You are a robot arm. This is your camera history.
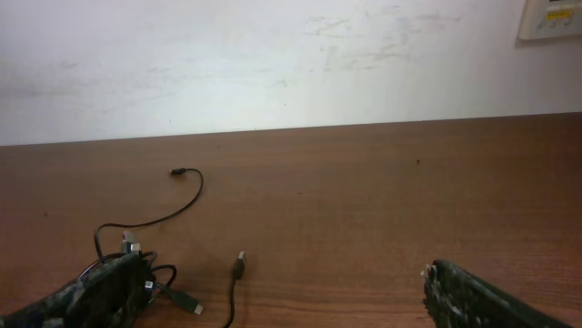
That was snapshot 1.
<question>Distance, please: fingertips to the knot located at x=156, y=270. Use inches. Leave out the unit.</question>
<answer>11.6</answer>
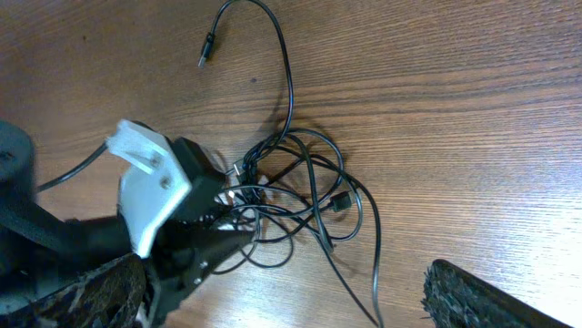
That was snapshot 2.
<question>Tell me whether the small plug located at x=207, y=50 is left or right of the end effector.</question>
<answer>left</answer>
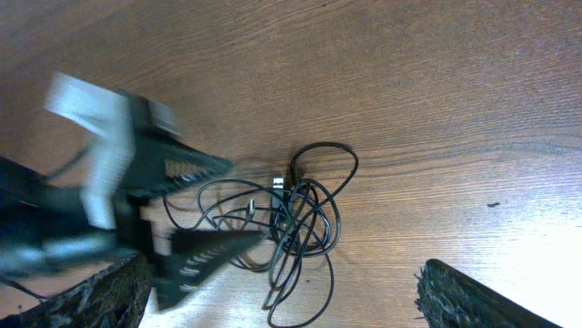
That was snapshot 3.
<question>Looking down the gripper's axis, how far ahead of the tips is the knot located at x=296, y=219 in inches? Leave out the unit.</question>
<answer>8.8</answer>
